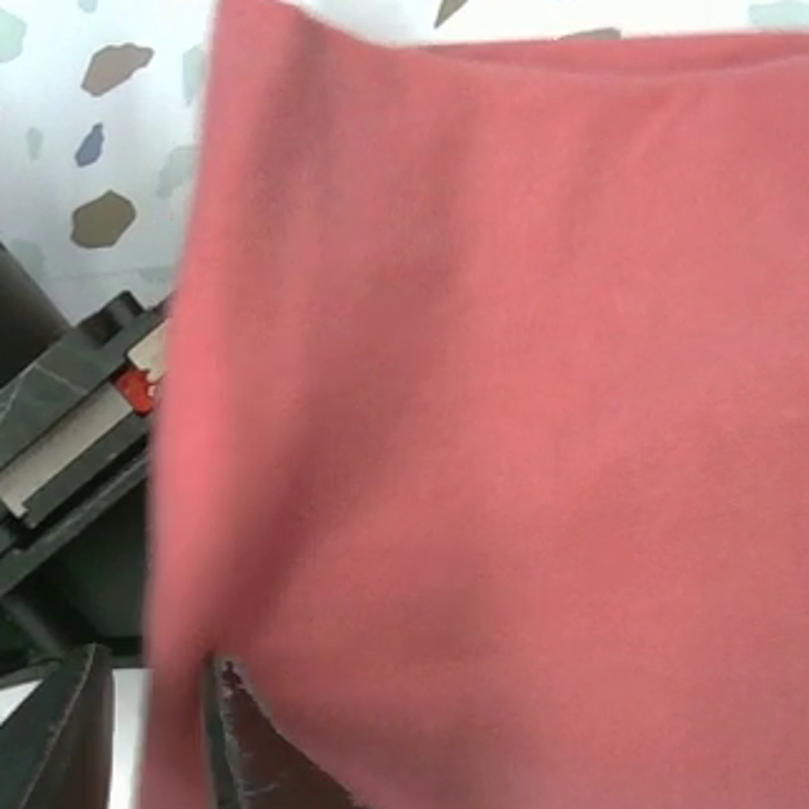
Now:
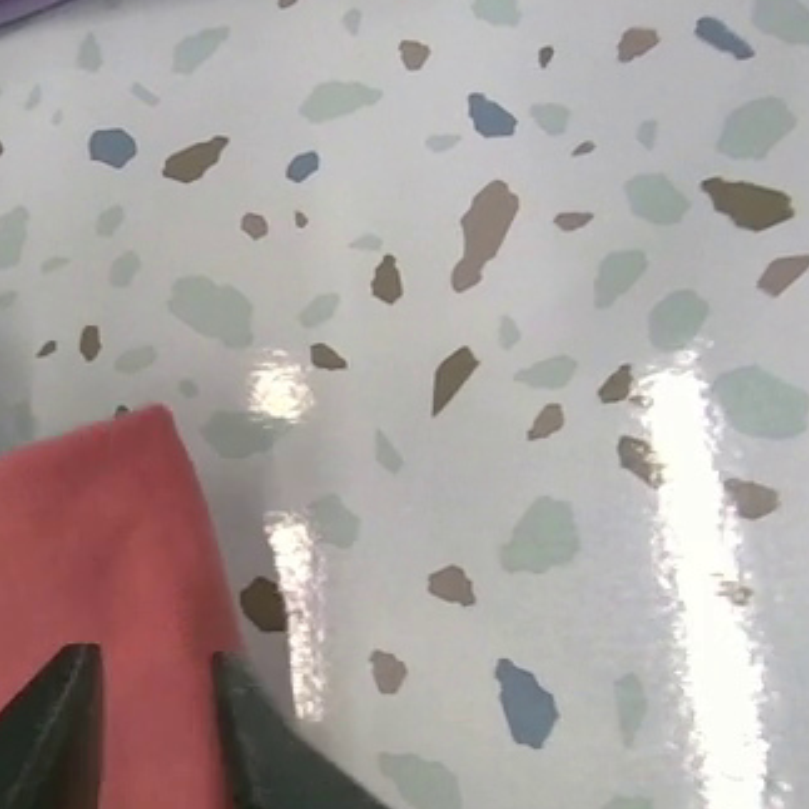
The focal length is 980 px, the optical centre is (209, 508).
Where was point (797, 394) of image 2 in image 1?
out of view
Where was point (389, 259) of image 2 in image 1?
out of view
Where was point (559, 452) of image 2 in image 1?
out of view
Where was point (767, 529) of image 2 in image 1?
out of view
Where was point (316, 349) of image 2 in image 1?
out of view
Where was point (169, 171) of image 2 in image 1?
out of view
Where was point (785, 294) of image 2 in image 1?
out of view
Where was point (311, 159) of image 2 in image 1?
out of view
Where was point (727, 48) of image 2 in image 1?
out of view
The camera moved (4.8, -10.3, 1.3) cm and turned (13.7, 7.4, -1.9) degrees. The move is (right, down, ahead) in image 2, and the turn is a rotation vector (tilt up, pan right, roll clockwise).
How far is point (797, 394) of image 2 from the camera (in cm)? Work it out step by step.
Same point in image 1: out of view, so can't triangulate
Depth by eye ≈ 21.3 cm
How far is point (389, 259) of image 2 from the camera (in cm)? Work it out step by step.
Same point in image 1: out of view, so can't triangulate
Depth by eye ≈ 24.7 cm
